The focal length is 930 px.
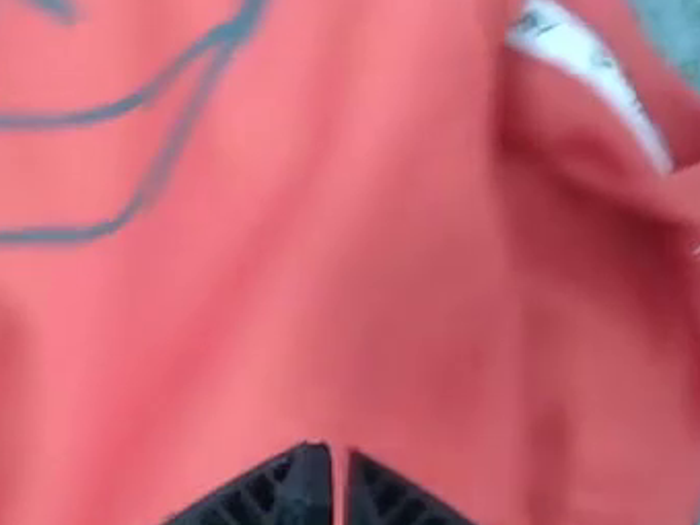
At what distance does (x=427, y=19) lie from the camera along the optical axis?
164 millimetres

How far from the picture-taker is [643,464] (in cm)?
16.2

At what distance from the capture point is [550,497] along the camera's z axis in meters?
0.163

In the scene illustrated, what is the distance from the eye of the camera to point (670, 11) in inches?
6.97

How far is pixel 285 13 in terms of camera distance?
172 millimetres

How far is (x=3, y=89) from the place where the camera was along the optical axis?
0.583 ft

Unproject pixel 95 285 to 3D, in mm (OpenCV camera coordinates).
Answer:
(-46, 4, 169)

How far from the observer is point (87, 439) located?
0.554 feet

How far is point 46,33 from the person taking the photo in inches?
6.98

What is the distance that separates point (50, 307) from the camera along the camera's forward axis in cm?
16.9

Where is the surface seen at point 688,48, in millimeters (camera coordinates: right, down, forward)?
(64, -41, 177)

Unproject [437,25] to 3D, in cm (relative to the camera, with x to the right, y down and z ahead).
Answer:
(1.5, -4.1, 16.4)
